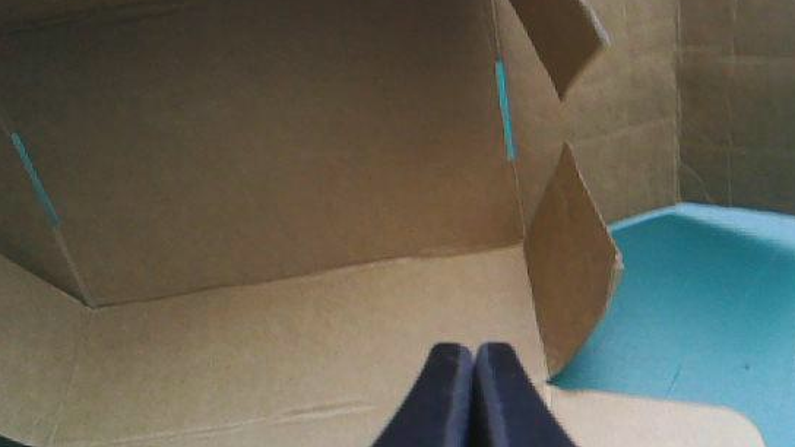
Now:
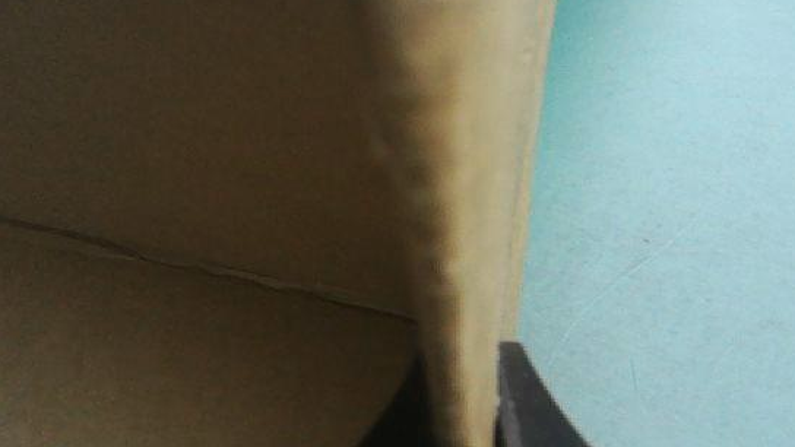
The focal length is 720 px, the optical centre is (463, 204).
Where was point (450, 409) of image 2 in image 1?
on the gripper
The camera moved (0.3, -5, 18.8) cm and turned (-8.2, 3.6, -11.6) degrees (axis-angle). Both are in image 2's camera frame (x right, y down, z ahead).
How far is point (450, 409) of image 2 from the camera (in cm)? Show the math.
Same point in image 1: it moves with the camera, so can't triangulate
Depth ≈ 9.4 cm
